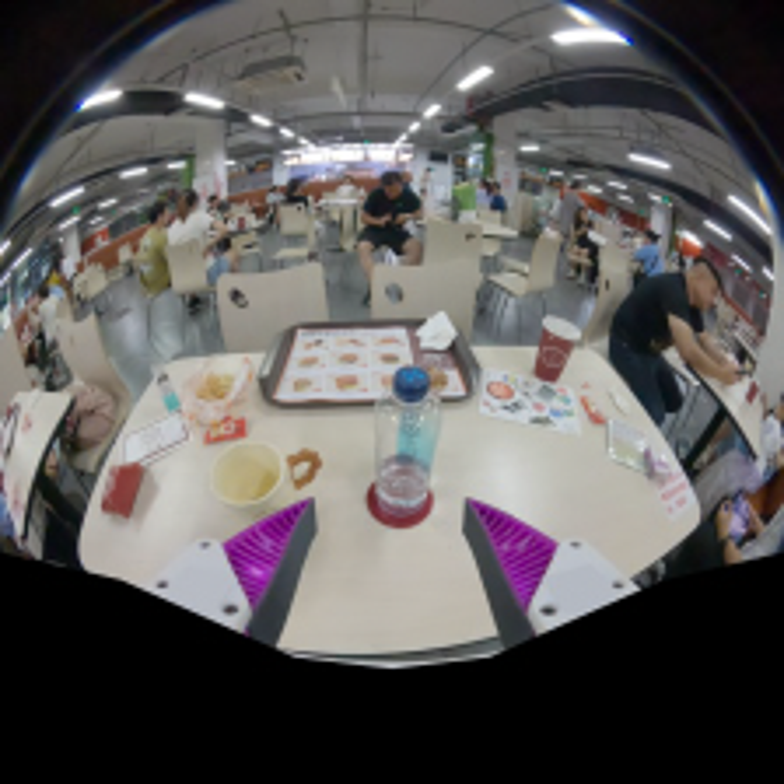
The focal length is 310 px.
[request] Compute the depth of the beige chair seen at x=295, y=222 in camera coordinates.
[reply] 298.8 cm
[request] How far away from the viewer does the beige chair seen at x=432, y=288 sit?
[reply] 86.1 cm
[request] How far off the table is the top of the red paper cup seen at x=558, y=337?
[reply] 12.2 cm
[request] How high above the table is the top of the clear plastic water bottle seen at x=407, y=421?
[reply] 21.2 cm
